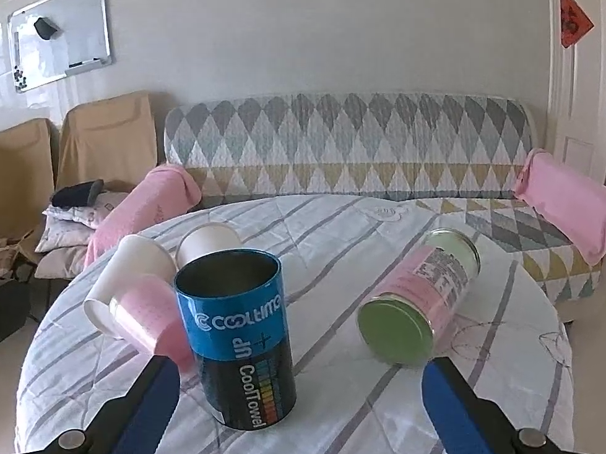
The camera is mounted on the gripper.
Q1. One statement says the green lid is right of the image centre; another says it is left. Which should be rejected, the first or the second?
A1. The second.

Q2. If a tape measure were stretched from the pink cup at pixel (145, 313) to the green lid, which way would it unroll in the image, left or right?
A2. Right.

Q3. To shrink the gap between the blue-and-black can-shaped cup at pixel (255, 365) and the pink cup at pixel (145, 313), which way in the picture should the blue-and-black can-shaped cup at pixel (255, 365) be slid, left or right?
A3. Left.

